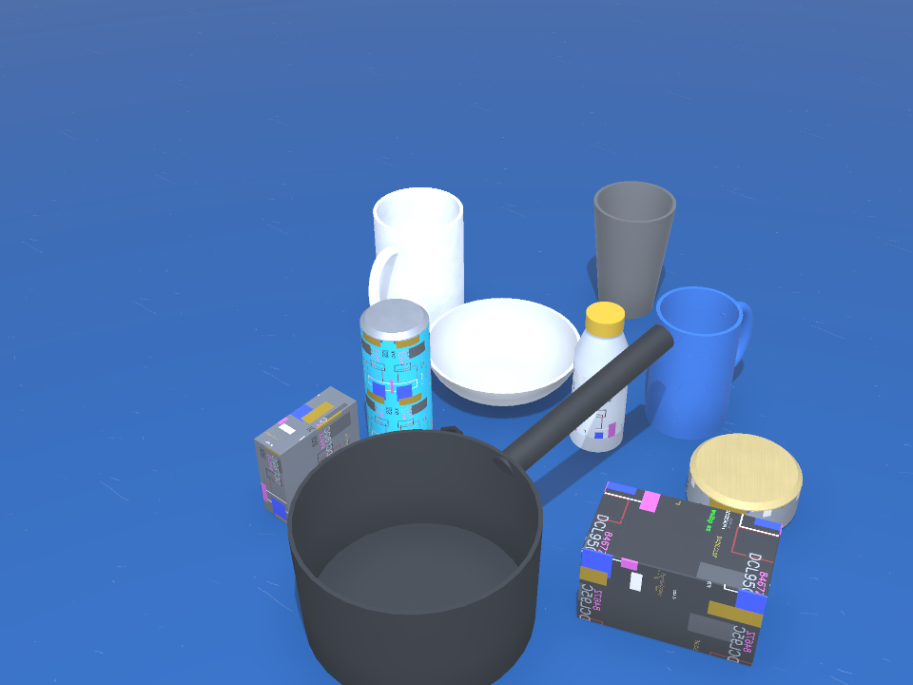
A straight line from the cup at [631, 243] to the mug at [696, 362] would be 16.6 centimetres long.
The cup at [631, 243] sits 104.6 centimetres from the camera.
The mug at [696, 362] has a depth from the camera of 92.1 centimetres.
Looking through the camera, the surface at [831, 212] is about 125.7 centimetres away.
